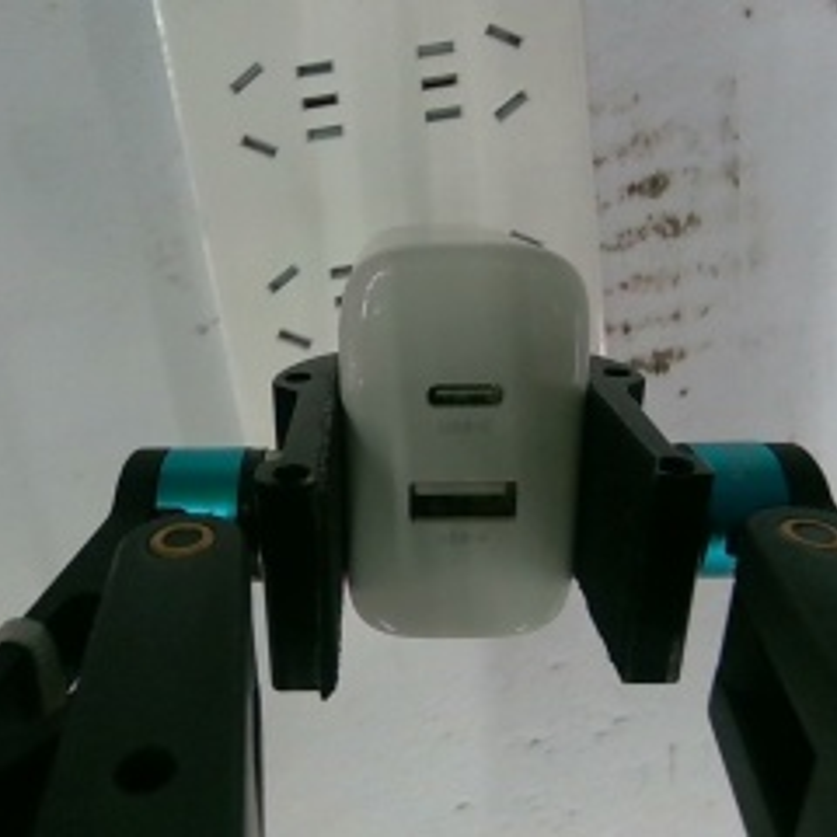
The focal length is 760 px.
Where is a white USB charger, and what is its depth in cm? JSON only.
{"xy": [465, 455], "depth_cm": 9.9}
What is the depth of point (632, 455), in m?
0.089
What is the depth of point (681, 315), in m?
0.199
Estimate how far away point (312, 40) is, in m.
0.154
